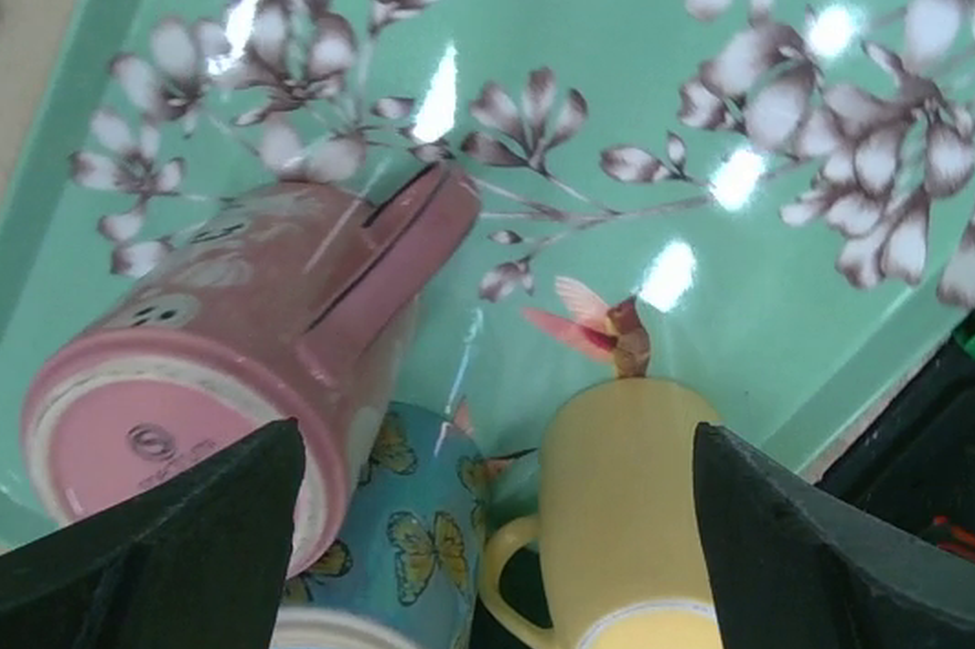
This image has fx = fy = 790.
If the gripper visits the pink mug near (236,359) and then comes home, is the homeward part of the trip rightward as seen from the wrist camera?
Yes
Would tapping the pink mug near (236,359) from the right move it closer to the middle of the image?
No
